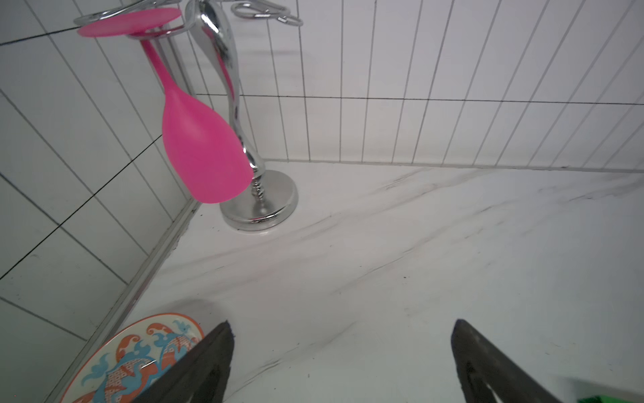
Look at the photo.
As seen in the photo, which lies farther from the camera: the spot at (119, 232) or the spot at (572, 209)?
the spot at (572, 209)
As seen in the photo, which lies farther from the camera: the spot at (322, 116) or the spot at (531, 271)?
the spot at (322, 116)
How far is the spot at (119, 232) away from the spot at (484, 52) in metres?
0.661 m
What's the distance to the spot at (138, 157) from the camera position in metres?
0.385 m
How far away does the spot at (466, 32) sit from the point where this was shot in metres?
0.373 m
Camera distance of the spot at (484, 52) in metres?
0.390 m
